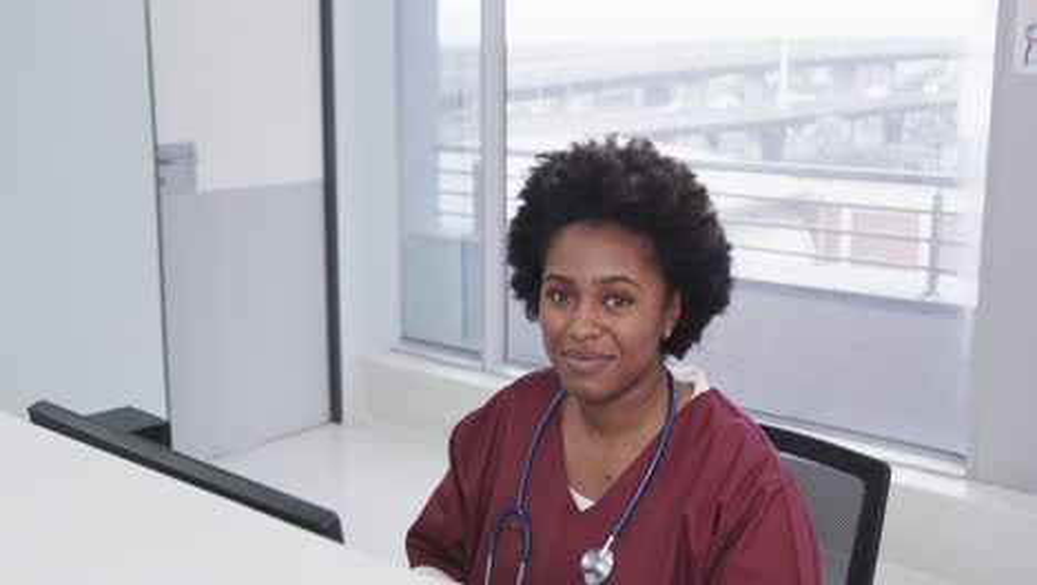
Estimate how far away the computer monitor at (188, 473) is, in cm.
80.2
